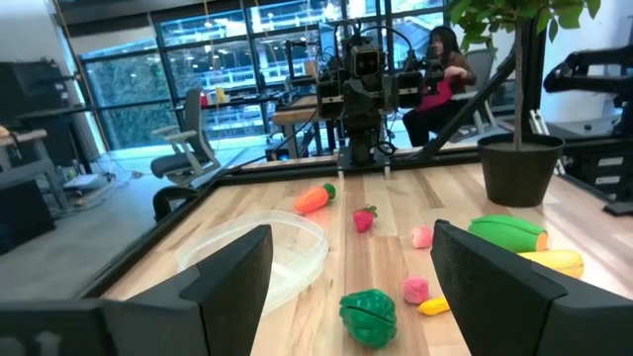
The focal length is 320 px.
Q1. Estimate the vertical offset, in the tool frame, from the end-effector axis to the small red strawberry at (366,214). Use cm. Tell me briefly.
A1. Shift 16.3 centimeters down.

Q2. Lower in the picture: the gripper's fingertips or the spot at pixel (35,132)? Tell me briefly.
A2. The gripper's fingertips are lower in the picture.

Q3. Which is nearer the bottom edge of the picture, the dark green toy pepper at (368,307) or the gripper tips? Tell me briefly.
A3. The dark green toy pepper at (368,307) is nearer the bottom of the picture than the gripper tips.

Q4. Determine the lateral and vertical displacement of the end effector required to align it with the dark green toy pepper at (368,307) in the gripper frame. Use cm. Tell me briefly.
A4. Shift 3.3 centimeters to the right and 14.7 centimeters down.

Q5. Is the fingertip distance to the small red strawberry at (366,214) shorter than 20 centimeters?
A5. No.

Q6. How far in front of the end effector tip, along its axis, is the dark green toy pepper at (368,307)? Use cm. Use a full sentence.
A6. The axial distance from the jaws to the dark green toy pepper at (368,307) is 13.4 centimeters.

